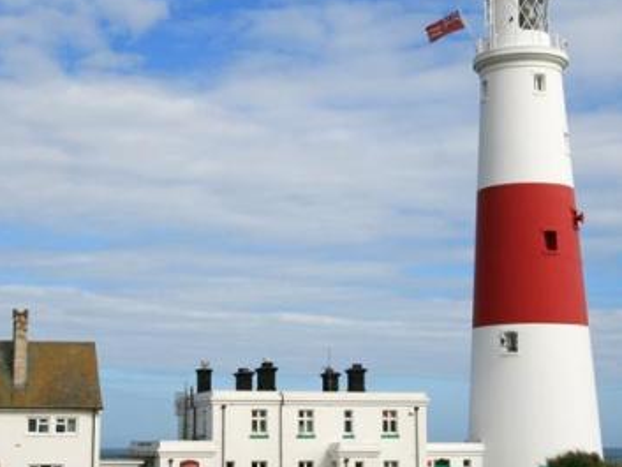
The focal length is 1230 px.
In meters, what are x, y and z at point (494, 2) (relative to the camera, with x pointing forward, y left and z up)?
(41.40, -6.13, 7.75)

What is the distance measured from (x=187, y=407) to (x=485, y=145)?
18.6 metres

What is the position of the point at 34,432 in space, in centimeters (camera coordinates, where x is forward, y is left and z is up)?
(4352, 985, -710)

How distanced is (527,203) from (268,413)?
13.9m

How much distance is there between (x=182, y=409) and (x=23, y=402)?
33.9 ft

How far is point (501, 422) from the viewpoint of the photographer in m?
39.2

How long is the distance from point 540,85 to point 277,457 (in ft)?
56.1

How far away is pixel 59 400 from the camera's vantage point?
4384 cm

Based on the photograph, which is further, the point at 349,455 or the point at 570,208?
the point at 349,455

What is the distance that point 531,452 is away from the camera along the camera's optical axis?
127ft

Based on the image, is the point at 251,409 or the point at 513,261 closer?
the point at 513,261

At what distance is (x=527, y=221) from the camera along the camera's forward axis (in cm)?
3852

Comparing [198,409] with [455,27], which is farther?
[198,409]

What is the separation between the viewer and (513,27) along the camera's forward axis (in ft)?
133

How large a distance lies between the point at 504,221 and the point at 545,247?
1.46 metres

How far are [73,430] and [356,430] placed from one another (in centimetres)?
1082

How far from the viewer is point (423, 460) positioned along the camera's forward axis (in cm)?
4630

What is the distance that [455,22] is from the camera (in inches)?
1651

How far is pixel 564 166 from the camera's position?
3950cm

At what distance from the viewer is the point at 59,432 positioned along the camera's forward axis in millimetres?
43865

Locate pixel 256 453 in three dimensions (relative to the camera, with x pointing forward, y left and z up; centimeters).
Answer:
(4642, 207, -824)
